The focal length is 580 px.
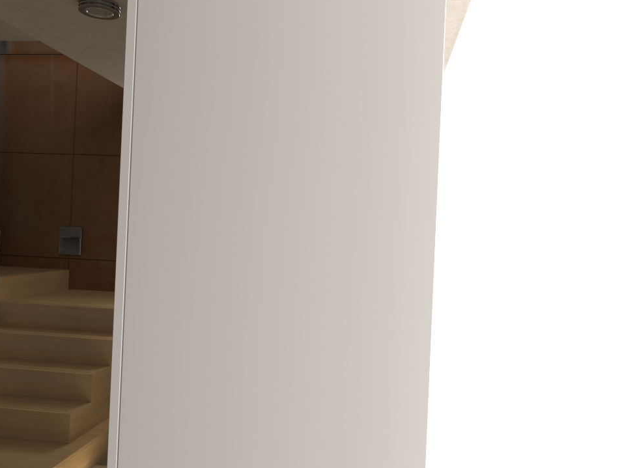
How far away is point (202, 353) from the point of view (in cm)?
109

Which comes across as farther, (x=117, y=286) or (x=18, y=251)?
(x=18, y=251)

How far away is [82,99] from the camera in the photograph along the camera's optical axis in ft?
17.6

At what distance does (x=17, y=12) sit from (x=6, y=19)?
158mm

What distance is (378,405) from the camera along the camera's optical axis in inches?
41.2

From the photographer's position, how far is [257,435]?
107cm

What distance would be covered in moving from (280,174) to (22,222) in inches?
201

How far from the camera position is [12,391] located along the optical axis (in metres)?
3.83

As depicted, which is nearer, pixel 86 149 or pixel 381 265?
pixel 381 265

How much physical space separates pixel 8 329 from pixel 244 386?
3796 millimetres

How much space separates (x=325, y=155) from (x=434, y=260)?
27cm

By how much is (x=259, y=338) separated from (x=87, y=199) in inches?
187

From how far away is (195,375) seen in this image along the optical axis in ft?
3.57

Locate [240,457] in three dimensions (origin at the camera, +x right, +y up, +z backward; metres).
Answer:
(-0.13, -0.42, -1.08)

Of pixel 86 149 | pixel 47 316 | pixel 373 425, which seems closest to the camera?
pixel 373 425

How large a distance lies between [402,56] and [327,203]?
298mm

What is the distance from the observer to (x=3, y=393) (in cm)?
383

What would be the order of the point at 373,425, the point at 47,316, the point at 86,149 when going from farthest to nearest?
the point at 86,149 → the point at 47,316 → the point at 373,425

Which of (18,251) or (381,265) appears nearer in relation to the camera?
(381,265)

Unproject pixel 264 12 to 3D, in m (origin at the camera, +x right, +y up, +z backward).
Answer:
(-0.09, 0.41, -1.07)

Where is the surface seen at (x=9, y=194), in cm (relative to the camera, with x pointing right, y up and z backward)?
(-286, 37, -545)

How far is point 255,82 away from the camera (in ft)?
3.53

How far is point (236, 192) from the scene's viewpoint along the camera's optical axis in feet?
3.54
